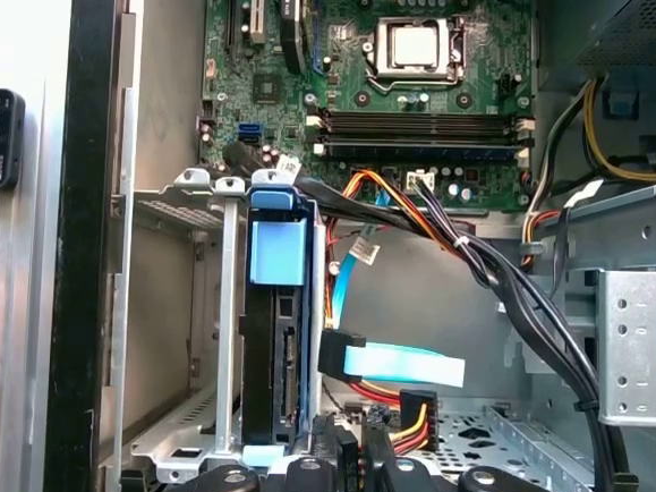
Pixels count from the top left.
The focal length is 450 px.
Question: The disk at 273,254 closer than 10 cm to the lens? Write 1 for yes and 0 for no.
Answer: 0

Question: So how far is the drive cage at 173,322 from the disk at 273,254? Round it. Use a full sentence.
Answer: Between the drive cage at 173,322 and the disk at 273,254, the distance is 14 cm.

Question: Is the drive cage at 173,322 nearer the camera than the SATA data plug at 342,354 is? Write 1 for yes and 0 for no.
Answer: 0

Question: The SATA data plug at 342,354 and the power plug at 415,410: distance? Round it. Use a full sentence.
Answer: In the real scene, the SATA data plug at 342,354 and the power plug at 415,410 are separated by 7 cm, point to point.

